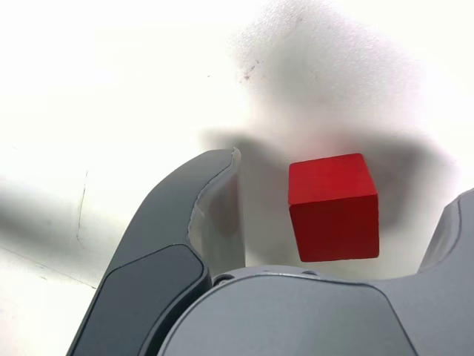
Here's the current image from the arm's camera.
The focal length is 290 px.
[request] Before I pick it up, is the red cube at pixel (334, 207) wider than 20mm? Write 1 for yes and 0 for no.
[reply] 1
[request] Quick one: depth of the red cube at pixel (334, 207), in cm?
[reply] Roughly 12.4cm.
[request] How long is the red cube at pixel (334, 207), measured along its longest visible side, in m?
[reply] I make the red cube at pixel (334, 207) about 0.054m.
